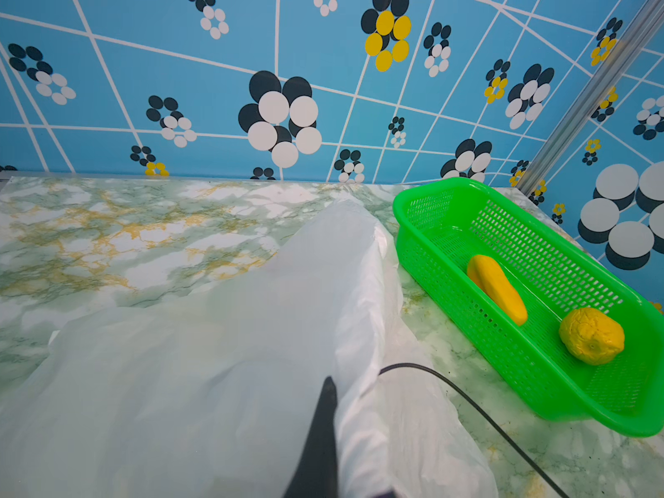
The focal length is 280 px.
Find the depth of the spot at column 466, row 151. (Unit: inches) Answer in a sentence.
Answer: In this image, the depth of the spot at column 466, row 151 is roughly 27.2in.
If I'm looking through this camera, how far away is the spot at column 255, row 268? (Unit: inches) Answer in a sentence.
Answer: From where the picture was taken, the spot at column 255, row 268 is about 16.2in away.
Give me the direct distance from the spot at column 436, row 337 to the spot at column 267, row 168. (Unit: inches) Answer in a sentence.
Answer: The spot at column 436, row 337 and the spot at column 267, row 168 sit about 17.1in from each other.
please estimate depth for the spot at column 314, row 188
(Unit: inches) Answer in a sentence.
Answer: Relative to the camera, the spot at column 314, row 188 sits at a depth of 22.7in.
